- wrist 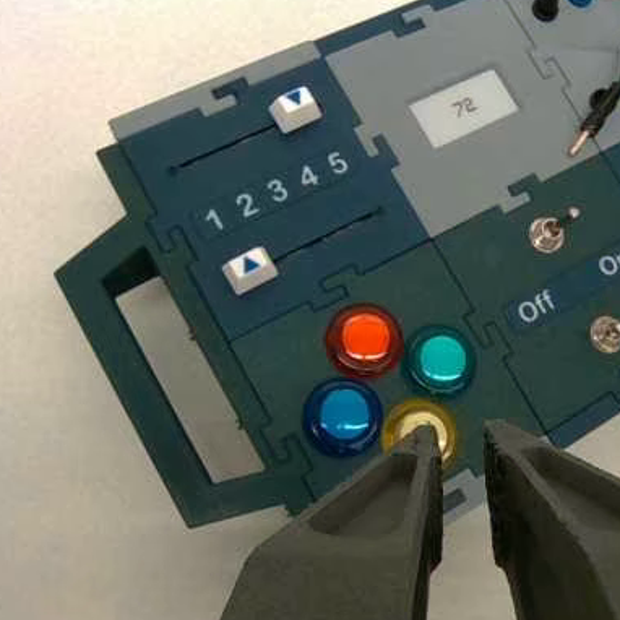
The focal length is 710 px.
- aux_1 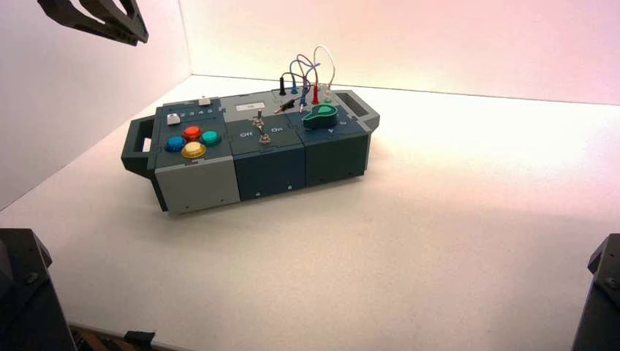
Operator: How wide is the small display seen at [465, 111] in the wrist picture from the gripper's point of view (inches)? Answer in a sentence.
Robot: The physical width of the small display seen at [465, 111] in the wrist picture comes out to 1.0 inches.
